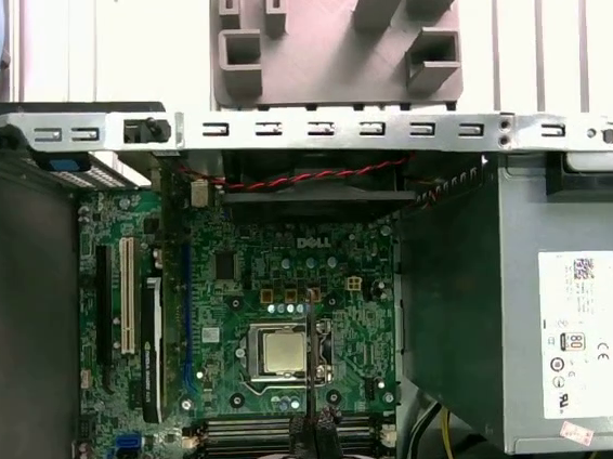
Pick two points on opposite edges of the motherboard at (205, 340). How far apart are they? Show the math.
Actual size: about 24.3 cm
Edge pixels: (80, 344), (394, 334)
Size in the image = sqrt((394 - 80)^2 + (344 - 334)^2) = 314 px
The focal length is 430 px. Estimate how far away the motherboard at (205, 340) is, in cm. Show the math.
Depth = focal length * actual size / size in the image = 430 * 24.3 / 314 = 33.3 cm
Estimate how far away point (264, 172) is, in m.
0.196
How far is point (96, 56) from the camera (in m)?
0.346
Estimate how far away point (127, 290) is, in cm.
31.5
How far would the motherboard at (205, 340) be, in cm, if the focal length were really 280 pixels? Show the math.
Depth = focal length * actual size / size in the image = 280 * 24.3 / 314 = 21.7 cm
